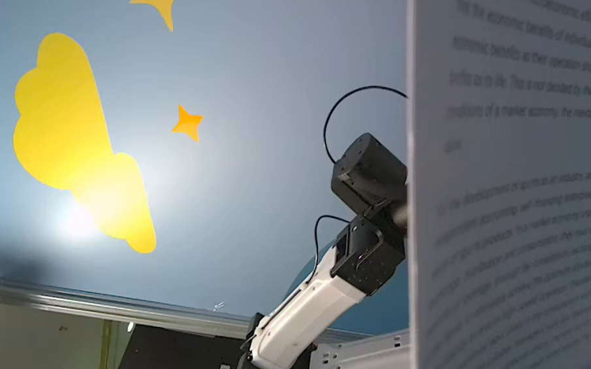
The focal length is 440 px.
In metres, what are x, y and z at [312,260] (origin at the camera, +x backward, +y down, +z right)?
(-0.941, 0.145, 0.045)

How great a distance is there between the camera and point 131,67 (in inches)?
33.92

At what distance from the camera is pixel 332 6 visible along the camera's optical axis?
2.551 feet

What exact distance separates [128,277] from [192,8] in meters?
0.514

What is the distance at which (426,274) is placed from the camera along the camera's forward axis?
0.262ft

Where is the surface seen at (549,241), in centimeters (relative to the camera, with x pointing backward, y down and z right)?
(-9.9, 1.3, 6.4)

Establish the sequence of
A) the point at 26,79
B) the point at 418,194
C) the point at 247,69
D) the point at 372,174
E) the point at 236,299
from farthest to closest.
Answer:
the point at 236,299 > the point at 26,79 > the point at 247,69 > the point at 372,174 > the point at 418,194

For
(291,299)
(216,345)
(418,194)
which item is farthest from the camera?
(216,345)

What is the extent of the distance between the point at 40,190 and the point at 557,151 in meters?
1.005

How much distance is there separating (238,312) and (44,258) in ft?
1.230

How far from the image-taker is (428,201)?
0.251ft

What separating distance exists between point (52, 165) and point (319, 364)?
620 mm

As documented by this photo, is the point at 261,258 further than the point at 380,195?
Yes

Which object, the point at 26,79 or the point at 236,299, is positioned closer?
the point at 26,79

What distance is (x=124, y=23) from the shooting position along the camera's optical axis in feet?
2.750

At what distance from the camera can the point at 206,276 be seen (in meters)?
0.981

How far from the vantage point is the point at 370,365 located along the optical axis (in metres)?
0.595

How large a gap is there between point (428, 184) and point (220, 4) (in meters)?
0.799

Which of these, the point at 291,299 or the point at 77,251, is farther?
the point at 77,251

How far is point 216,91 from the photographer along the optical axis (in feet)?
2.805

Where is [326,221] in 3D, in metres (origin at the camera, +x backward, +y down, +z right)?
(-0.910, 0.069, 0.070)

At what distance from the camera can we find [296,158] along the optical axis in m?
0.875

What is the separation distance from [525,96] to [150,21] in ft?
2.743
